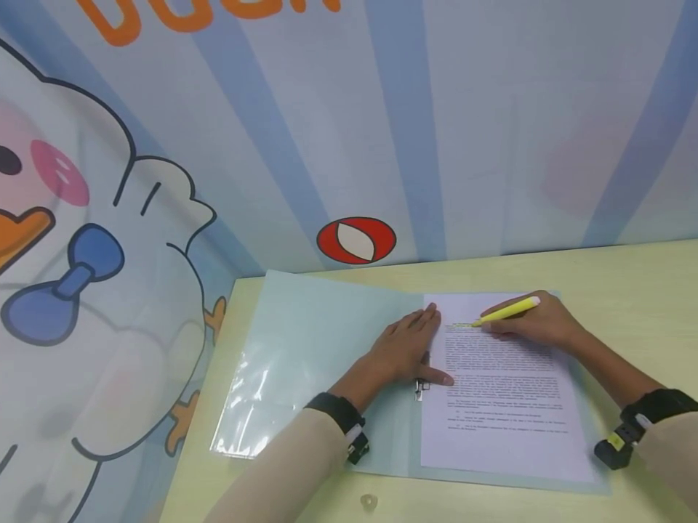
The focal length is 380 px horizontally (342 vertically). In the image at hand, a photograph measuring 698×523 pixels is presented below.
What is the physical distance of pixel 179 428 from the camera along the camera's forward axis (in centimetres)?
59.5

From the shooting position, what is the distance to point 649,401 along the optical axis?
379mm

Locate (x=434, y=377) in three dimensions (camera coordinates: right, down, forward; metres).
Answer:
(0.129, 0.192, 0.559)

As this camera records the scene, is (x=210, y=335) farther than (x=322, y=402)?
Yes

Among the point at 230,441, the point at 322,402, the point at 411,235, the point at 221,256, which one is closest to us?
the point at 322,402

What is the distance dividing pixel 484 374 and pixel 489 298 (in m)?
0.143

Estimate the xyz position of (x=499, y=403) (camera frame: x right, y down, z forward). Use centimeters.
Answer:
(21.3, 22.3, 52.3)

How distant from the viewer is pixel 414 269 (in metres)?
0.719

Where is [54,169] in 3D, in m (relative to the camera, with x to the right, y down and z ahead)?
(-0.320, -0.111, 0.423)

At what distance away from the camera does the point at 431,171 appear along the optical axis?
0.520 metres

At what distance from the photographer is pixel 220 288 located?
29.00 inches

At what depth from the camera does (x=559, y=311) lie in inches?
20.02

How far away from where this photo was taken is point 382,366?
1.588 feet

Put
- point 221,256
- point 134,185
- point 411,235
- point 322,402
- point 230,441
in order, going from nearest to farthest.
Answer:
point 322,402, point 230,441, point 134,185, point 411,235, point 221,256

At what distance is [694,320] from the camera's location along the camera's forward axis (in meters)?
0.532

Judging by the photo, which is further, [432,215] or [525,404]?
[432,215]

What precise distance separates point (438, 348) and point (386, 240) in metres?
0.225

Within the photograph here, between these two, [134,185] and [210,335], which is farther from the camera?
[210,335]

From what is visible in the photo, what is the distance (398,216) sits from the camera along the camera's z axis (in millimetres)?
613

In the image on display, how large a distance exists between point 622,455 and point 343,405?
1.036 ft

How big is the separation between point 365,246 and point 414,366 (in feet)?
0.845

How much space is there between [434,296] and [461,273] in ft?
0.253

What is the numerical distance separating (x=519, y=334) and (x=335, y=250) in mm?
344
